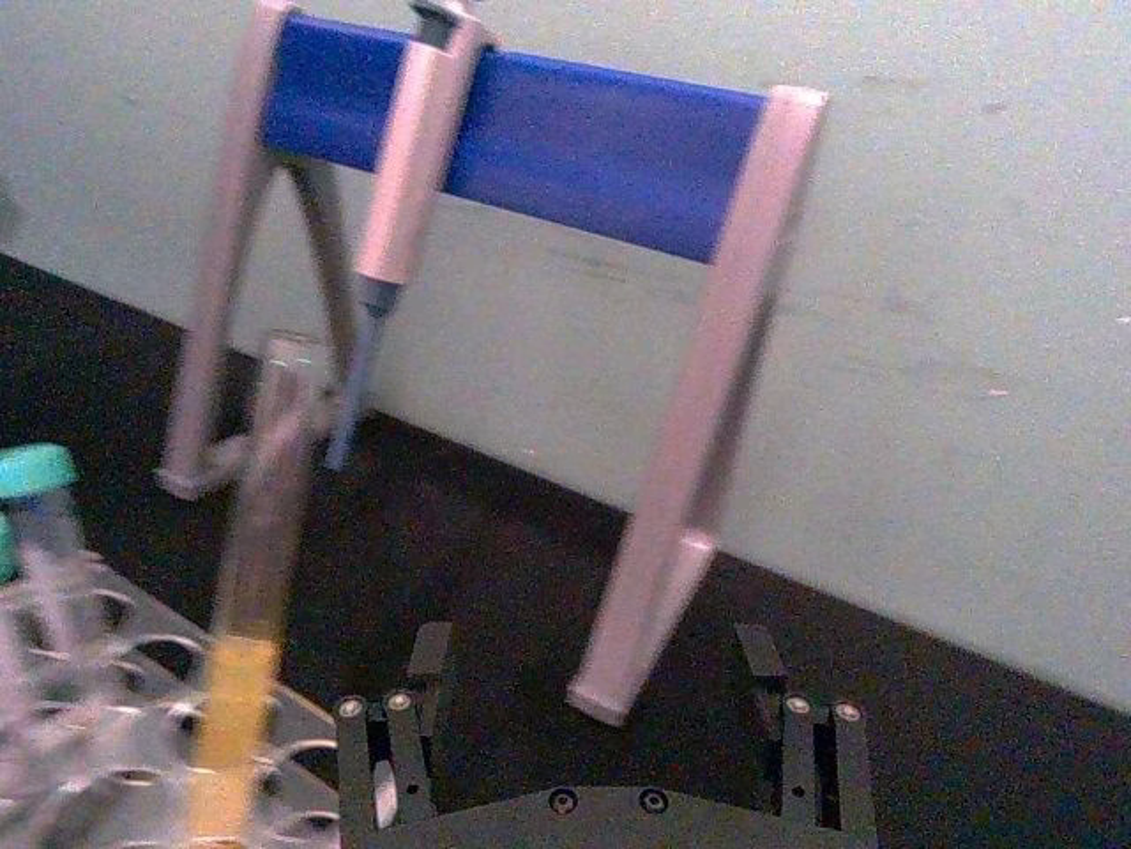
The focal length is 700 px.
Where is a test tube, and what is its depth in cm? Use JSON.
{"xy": [265, 529], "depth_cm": 20.3}
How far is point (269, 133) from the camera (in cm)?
36.5
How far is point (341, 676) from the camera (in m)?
0.32
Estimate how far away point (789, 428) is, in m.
0.42
